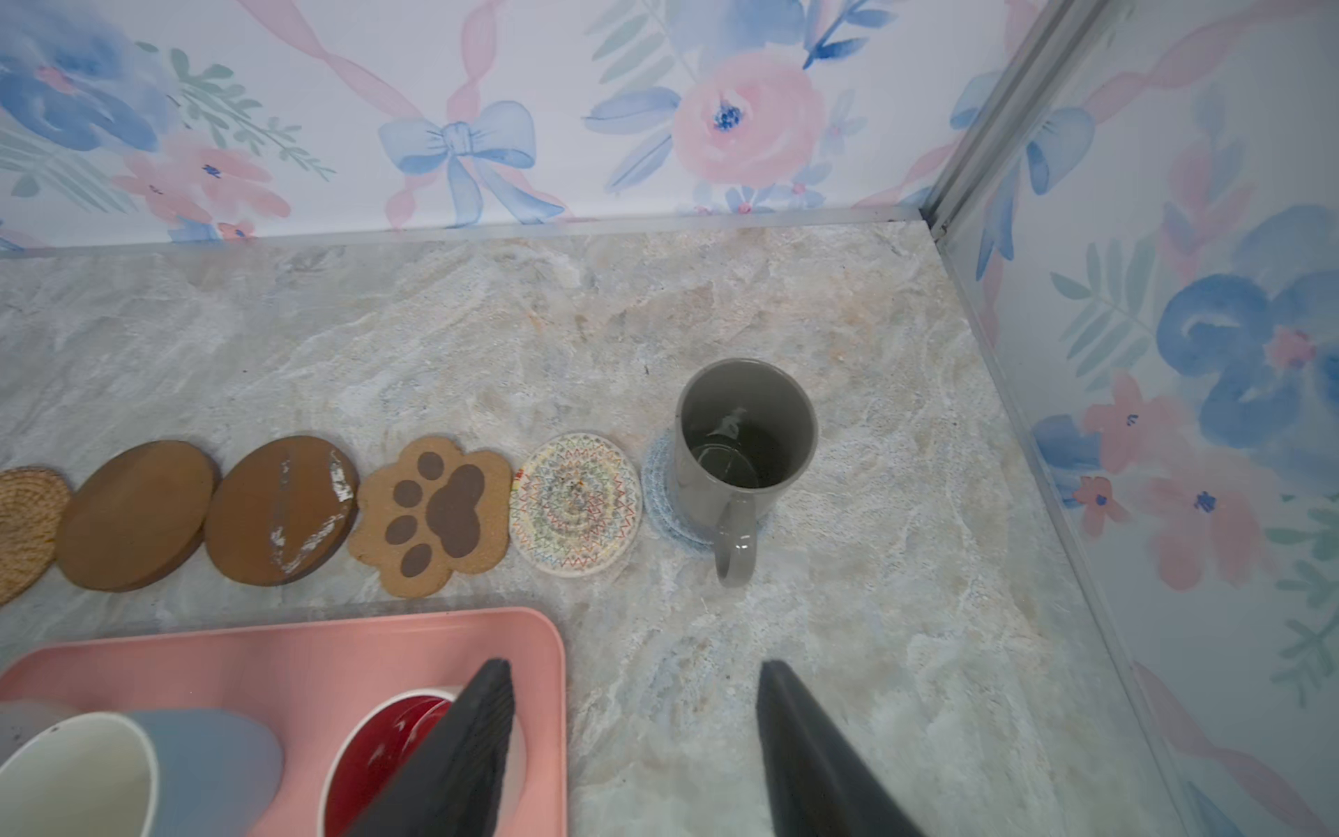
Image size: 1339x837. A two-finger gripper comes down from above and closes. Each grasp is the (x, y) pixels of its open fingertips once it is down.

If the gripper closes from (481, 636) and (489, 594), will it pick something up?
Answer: Yes

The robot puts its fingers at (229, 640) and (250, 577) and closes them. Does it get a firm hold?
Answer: No

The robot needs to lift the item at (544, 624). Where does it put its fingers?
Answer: [[404, 644], [418, 597]]

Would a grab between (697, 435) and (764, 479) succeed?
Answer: No

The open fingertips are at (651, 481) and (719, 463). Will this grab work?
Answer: Yes

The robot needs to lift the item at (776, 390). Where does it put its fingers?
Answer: [[664, 425], [794, 500]]

